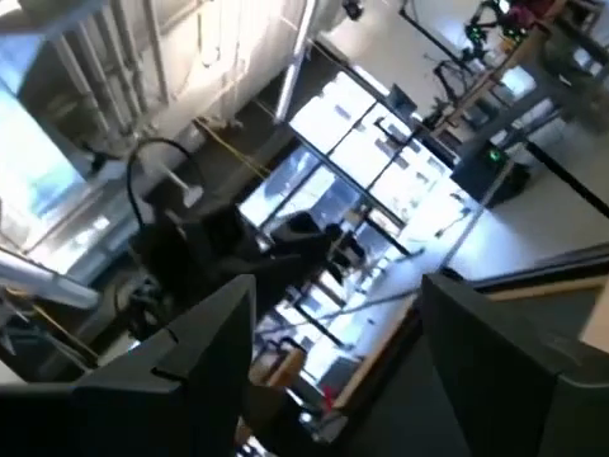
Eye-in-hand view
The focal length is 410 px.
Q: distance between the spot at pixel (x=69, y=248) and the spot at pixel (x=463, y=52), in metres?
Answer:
about 4.11 metres
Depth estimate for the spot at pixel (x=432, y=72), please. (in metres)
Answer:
about 3.79 metres
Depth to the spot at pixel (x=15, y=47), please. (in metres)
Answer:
about 2.62 metres
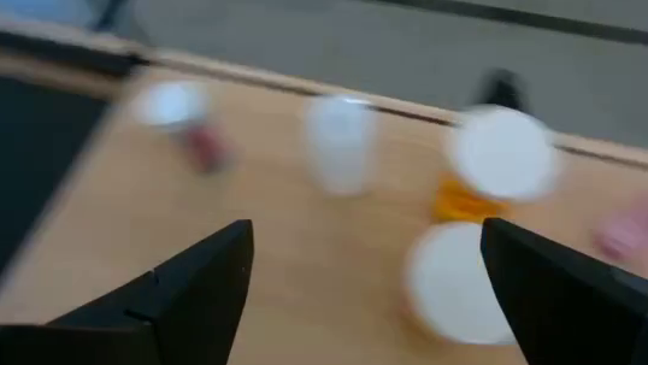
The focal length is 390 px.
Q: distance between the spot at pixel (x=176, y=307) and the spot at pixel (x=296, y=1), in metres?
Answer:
about 1.65 metres
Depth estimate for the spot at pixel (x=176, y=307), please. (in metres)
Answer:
about 0.07 metres
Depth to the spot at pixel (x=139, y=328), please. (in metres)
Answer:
about 0.06 metres
